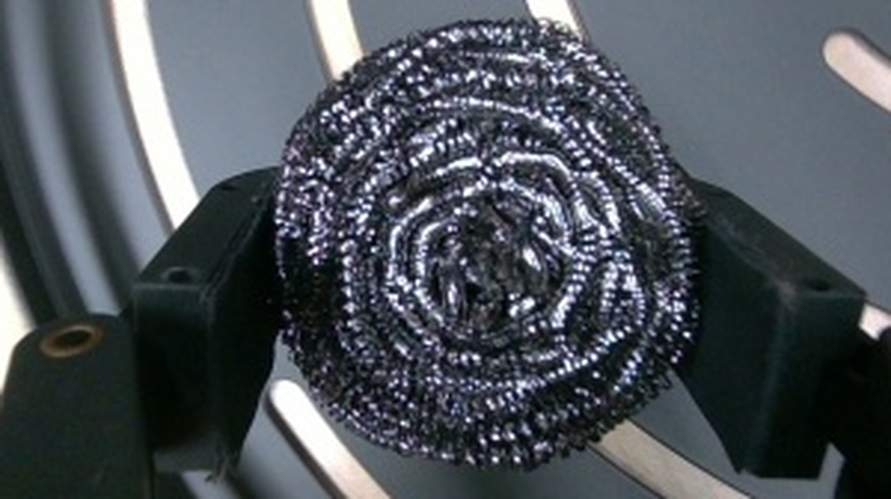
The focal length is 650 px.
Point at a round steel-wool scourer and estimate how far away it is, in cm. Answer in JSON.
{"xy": [485, 206], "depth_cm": 6.7}
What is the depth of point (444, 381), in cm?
6.9
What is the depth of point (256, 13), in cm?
12.9
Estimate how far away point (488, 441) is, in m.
0.071
